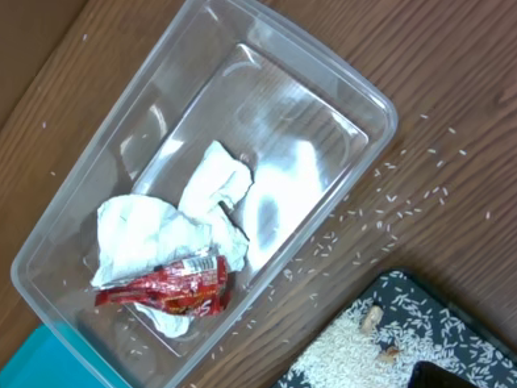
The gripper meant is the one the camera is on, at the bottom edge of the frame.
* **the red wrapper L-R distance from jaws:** left 0.8 in
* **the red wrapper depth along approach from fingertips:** 11.0 in
